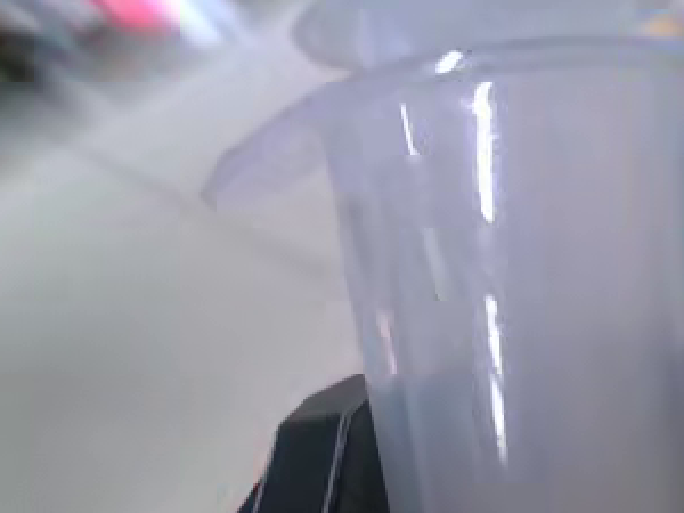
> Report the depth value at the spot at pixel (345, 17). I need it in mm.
It's about 85 millimetres away.
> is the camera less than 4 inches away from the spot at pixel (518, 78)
Yes
